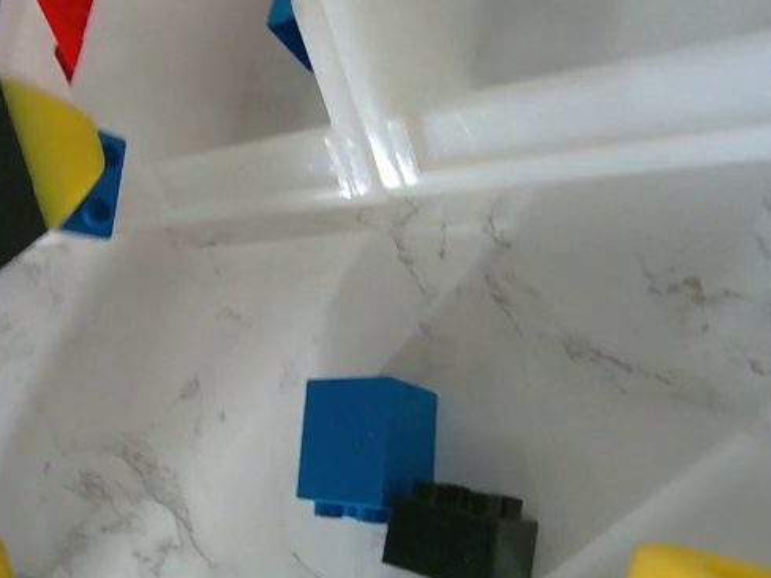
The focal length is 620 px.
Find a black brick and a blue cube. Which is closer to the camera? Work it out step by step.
Black brick: pixel (460, 534), depth ≈ 15.9 cm
Blue cube: pixel (365, 439), depth ≈ 18.4 cm
Comparison: 15.9 < 18.4
Closer: black brick
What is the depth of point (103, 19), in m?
0.255
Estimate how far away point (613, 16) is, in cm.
20.0
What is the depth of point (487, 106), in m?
0.171
